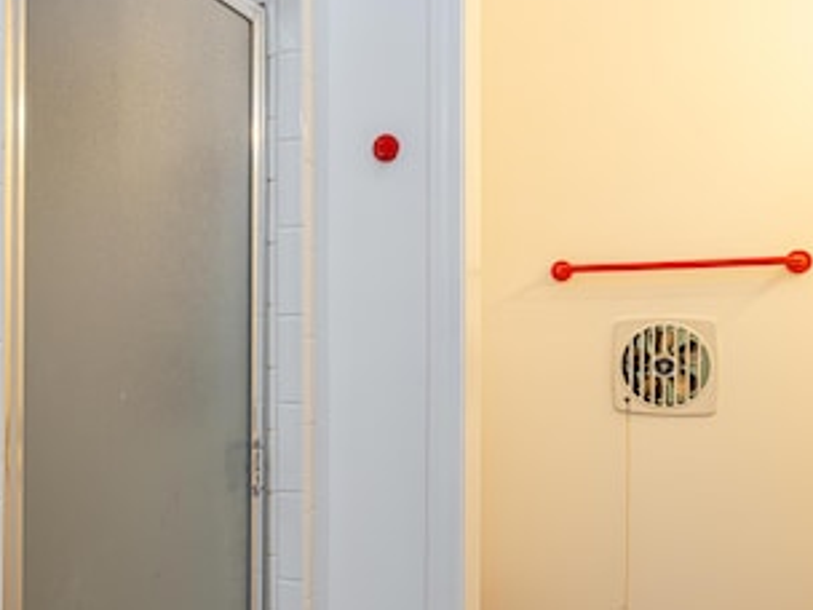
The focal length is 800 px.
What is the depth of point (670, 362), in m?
2.127
